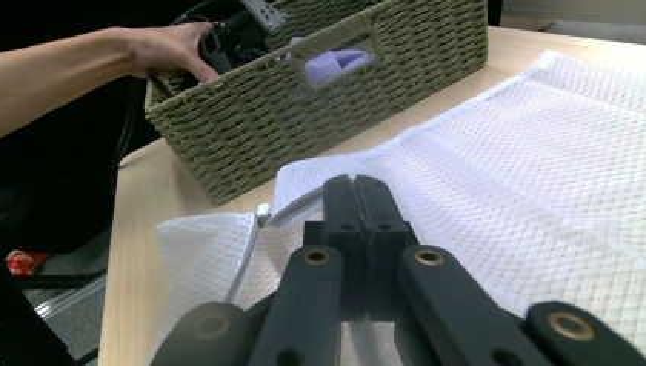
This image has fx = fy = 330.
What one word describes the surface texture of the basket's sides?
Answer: Woven
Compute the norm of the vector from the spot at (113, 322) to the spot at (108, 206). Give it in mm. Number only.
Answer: 1097
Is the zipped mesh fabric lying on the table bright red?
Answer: No, it's white.
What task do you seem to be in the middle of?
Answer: Handling a zippered mesh laundry bag
